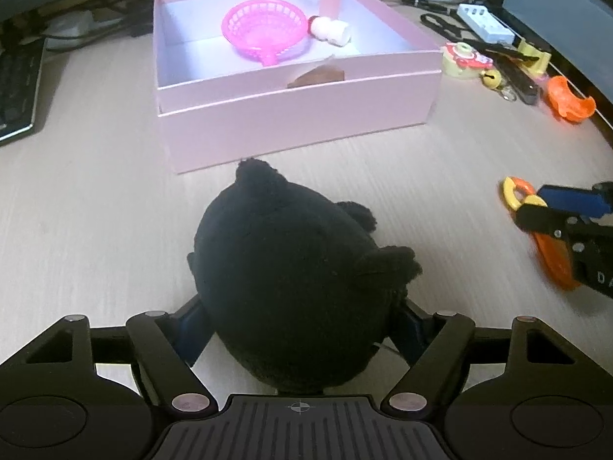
1. Quick one: the black plush toy wider than 2 in? Yes or no?
yes
2. In camera depth, does carrying the black plush toy to the small white bottle take it farther from the lens or closer to the lens?
farther
3. Seen from the camera, does the black plush toy appear closer or farther than the pink box at [298, 113]?
closer
4. Does sliding the black plush toy across to the pink plastic basket at [263, 27] bring it closer to the camera or take it farther from the camera?
farther
5. Which way does the black plush toy have to go in the picture to reach the pink plastic basket at [263, 27]? Up or down?
up
